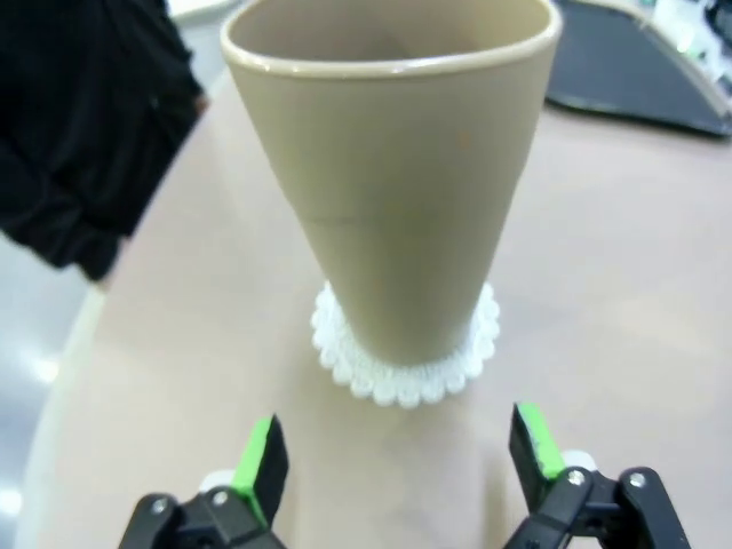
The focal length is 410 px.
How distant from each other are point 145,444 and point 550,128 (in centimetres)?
35.4

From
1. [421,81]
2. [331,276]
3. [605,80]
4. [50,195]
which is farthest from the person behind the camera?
[50,195]

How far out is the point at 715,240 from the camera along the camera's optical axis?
221 millimetres

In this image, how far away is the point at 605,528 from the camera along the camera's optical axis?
0.267 feet

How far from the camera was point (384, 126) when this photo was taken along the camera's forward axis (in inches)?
2.90

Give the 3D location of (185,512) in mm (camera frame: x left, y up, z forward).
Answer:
(44, -57, 84)

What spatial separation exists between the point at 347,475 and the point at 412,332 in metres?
0.074

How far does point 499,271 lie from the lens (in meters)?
0.226

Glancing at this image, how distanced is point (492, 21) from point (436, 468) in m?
0.176

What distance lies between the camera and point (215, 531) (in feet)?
0.267

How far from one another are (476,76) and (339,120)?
2.7 centimetres

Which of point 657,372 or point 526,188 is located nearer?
point 657,372

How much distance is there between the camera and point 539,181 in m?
0.263

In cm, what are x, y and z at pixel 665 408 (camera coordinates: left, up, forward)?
(-15.5, -6.6, 16.9)

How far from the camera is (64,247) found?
407 millimetres

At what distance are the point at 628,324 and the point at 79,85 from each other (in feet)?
1.860

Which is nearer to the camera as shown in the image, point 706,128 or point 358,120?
point 358,120

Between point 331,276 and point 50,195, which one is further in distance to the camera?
point 50,195

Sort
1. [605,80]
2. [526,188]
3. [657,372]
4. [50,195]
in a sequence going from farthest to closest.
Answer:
[50,195] > [605,80] > [526,188] > [657,372]

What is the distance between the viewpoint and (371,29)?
11.9 cm

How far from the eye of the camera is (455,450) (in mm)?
176

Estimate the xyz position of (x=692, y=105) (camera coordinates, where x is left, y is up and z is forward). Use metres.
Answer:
(-0.344, 0.185, 0.313)

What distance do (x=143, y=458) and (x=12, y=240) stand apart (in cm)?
38.6
